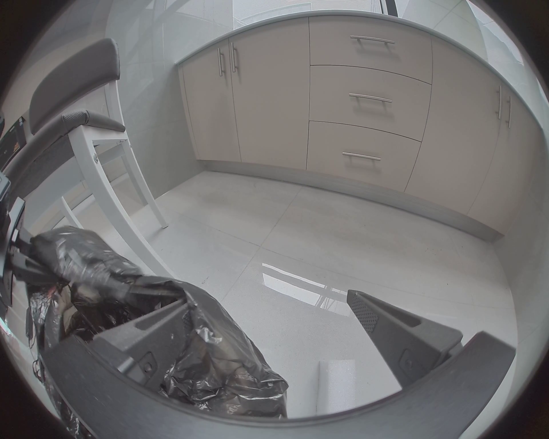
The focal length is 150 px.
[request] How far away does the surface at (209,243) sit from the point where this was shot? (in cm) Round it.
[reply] 48cm
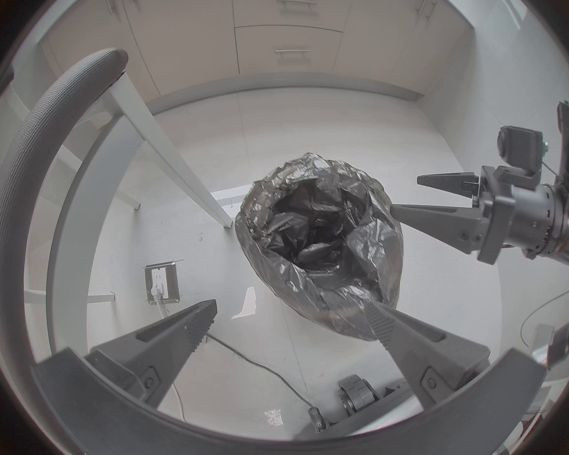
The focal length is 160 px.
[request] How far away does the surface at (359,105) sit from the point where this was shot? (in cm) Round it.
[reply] 68cm
